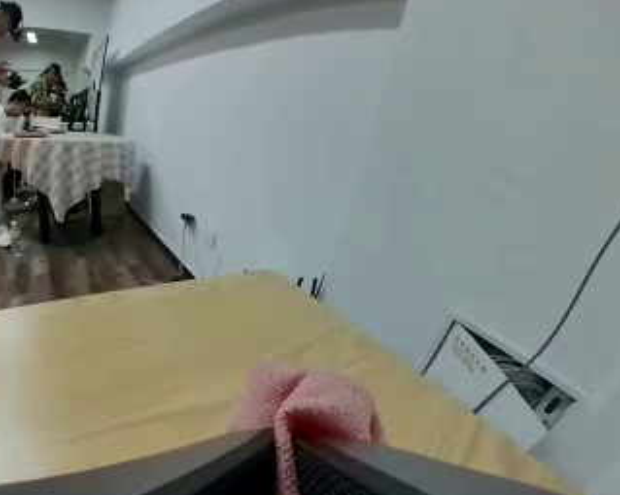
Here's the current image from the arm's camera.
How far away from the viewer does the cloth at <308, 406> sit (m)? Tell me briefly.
From the lens, the cloth at <308, 406> is about 0.098 metres away.
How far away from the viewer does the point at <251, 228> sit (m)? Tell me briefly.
From the lens, the point at <251, 228> is about 1.227 metres away.
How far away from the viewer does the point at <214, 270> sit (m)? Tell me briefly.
From the lens, the point at <214, 270> is about 1.479 metres away.
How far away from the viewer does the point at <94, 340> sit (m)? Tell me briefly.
From the lens, the point at <94, 340> is about 0.200 metres away.
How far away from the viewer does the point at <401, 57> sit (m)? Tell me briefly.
From the lens, the point at <401, 57> is about 0.621 metres away.
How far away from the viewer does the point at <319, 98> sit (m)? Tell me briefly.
From the lens, the point at <319, 98> is about 0.936 metres away.
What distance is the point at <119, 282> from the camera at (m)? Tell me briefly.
The point at <119, 282> is at a depth of 1.555 metres.
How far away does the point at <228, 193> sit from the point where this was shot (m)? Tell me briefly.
In camera coordinates, the point at <228, 193> has a depth of 1.340 metres.
